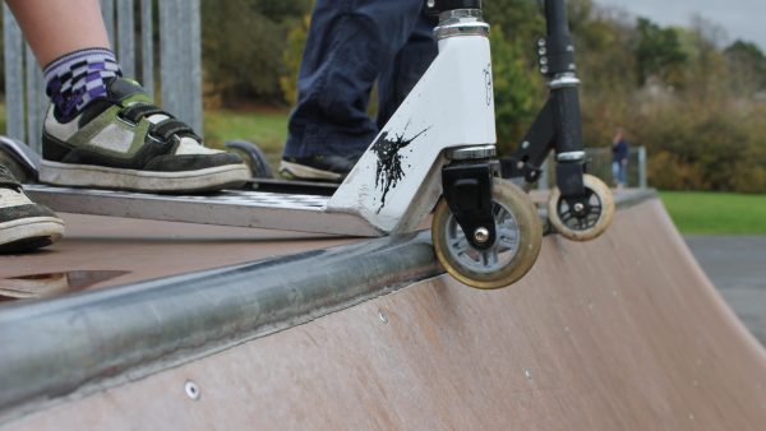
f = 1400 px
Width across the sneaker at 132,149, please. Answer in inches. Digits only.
4.2
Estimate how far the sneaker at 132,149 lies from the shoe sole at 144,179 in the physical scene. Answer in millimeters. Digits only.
34
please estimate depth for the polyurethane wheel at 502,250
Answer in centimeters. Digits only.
134.9
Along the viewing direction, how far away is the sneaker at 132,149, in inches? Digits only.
58.7
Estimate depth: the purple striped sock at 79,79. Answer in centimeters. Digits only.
151.4
